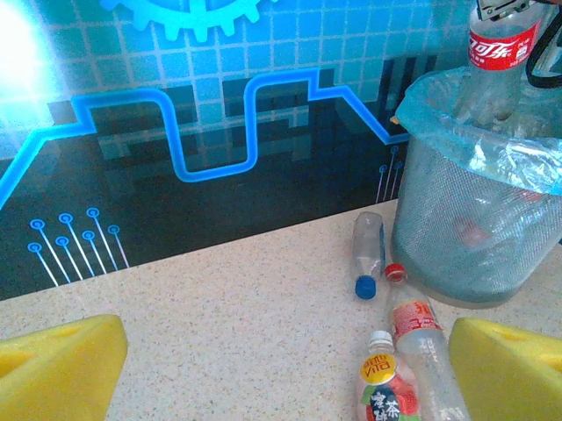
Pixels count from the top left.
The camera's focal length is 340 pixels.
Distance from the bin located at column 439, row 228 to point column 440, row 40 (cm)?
Roughly 31.9 centimeters.
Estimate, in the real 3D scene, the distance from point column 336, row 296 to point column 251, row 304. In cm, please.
Roughly 13.5 centimeters.
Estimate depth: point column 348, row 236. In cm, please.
Roughly 65.0 centimeters.
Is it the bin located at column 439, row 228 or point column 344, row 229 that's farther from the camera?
Point column 344, row 229.
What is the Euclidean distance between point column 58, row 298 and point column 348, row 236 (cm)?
Roughly 50.1 centimeters.
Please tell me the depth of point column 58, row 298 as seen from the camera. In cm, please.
Roughly 53.3 centimeters.
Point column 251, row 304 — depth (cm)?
Roughly 52.7 centimeters.
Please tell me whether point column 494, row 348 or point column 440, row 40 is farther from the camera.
Point column 440, row 40.
